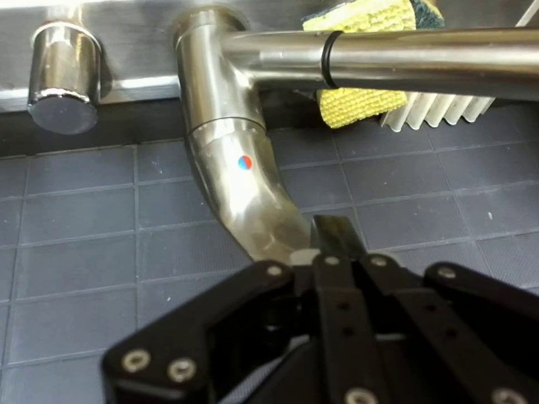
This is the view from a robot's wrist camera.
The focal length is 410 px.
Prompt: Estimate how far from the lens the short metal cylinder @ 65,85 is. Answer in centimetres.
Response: roughly 25.8 cm

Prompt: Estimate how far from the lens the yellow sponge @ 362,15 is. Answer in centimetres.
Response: roughly 26.7 cm

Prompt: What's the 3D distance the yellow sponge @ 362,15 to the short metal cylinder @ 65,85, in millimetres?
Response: roughly 194 mm

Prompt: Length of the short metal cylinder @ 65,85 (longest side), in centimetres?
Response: roughly 7.8 cm

